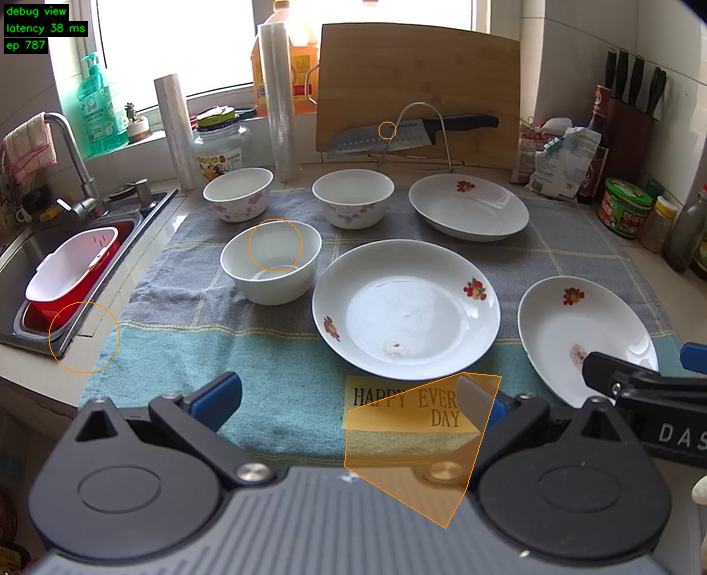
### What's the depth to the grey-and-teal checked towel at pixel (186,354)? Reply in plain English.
That's 0.317 meters.

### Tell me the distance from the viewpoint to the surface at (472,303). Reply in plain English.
Its depth is about 0.335 meters.

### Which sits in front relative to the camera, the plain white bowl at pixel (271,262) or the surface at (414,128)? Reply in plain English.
Looks like the plain white bowl at pixel (271,262).

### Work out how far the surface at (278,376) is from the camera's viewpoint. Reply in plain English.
About 0.299 meters from the camera.

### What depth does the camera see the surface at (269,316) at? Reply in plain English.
Looks like 0.348 meters.

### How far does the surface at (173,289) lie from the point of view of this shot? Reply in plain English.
Estimated at 0.383 meters.

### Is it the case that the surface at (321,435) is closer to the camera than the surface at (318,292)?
yes

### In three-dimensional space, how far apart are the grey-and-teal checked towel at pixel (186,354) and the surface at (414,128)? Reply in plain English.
The distance is about 0.478 meters.

